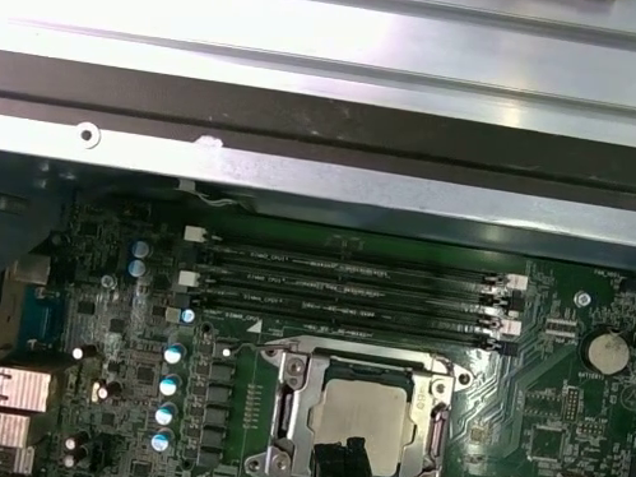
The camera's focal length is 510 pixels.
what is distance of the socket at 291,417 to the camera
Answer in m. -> 0.232
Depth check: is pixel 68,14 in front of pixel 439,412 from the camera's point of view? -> no
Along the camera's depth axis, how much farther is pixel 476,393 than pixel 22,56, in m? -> 0.146
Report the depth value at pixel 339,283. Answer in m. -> 0.241
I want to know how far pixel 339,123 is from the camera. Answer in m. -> 0.094
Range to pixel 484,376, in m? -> 0.242
